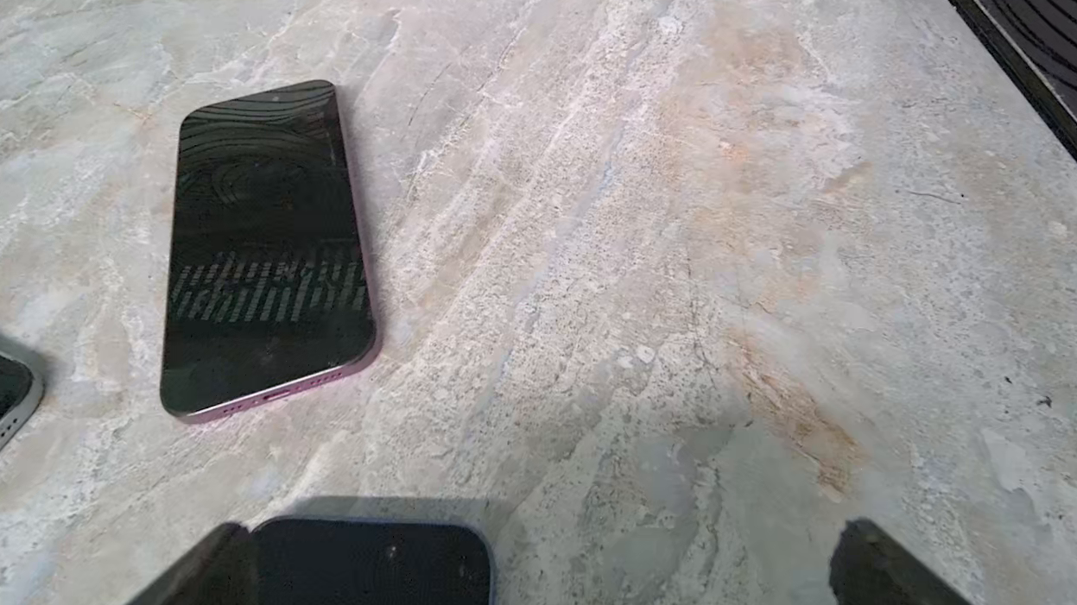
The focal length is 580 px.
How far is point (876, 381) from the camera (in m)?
0.191
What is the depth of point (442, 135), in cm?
27.1
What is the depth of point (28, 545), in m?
0.169
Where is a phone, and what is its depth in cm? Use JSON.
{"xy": [269, 325], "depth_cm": 20.2}
